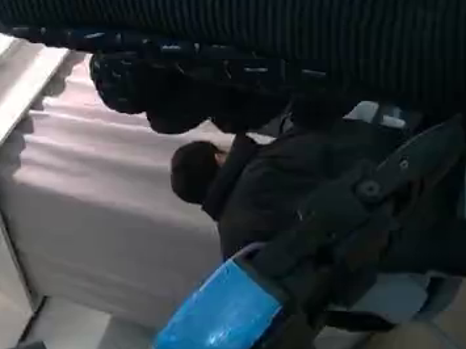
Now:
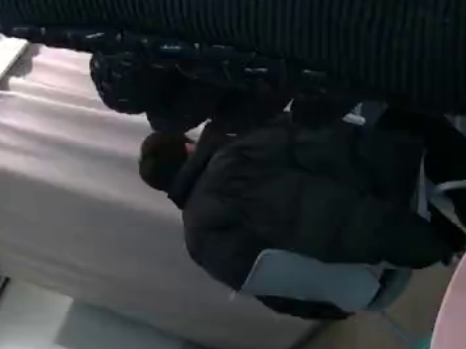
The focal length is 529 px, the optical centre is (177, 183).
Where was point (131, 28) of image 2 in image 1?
on the gripper
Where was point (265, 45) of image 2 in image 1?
on the gripper
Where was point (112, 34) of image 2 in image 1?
on the gripper
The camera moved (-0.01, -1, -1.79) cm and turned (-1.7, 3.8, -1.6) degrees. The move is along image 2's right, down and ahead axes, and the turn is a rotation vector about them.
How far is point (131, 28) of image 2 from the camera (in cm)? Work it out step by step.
Same point in image 1: it moves with the camera, so can't triangulate
Depth ≈ 7.7 cm
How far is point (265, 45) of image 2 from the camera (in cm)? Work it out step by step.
Same point in image 1: it moves with the camera, so can't triangulate
Depth ≈ 7.1 cm
